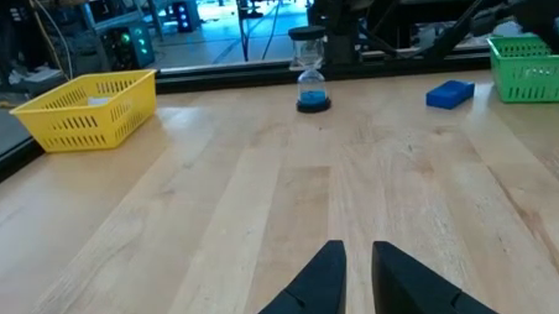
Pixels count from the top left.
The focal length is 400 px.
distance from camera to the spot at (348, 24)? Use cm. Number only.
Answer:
60.7
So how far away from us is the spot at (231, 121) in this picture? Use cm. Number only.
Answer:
51.7
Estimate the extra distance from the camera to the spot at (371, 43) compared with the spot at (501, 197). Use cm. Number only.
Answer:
35.0
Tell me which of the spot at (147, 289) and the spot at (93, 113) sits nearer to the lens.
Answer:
spot at (147, 289)
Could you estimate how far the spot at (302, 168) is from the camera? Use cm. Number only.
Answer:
38.1
